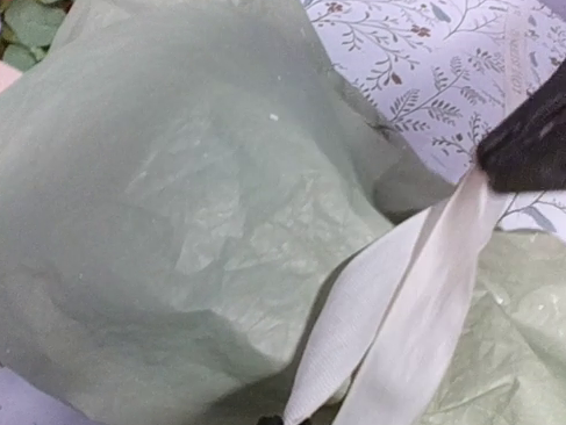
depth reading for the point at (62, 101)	9.7 centimeters.
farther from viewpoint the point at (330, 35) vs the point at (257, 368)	The point at (330, 35).
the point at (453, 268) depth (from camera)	10.8 centimeters.
